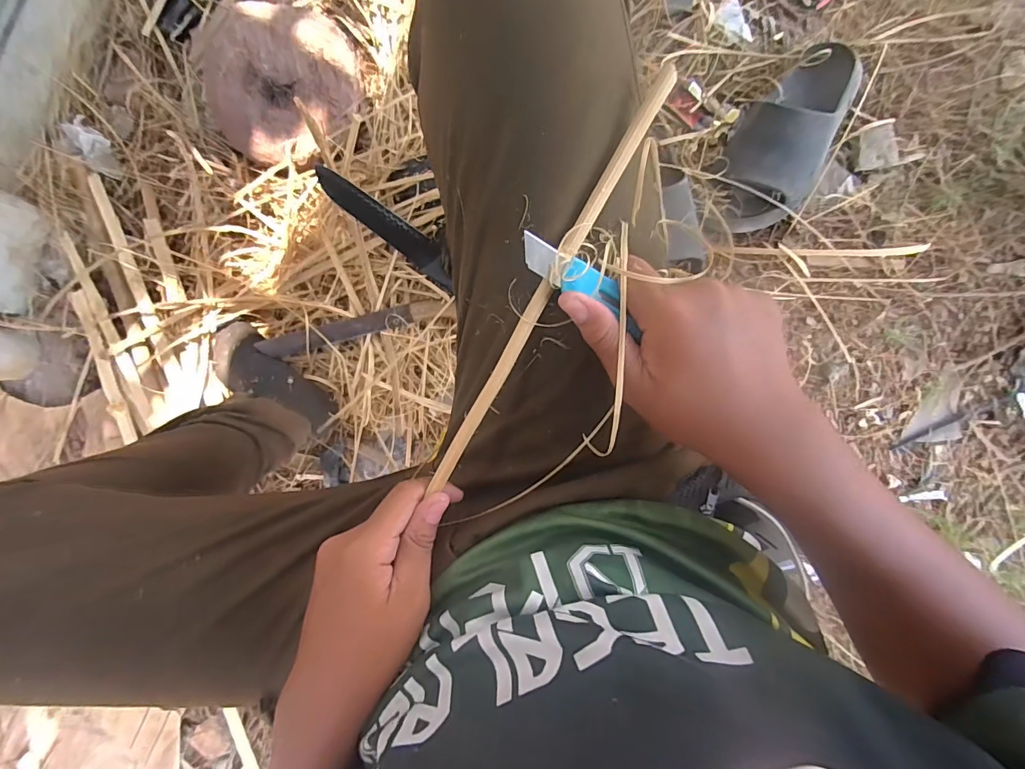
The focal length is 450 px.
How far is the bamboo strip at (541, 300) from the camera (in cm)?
26.5
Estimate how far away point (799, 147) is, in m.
0.55
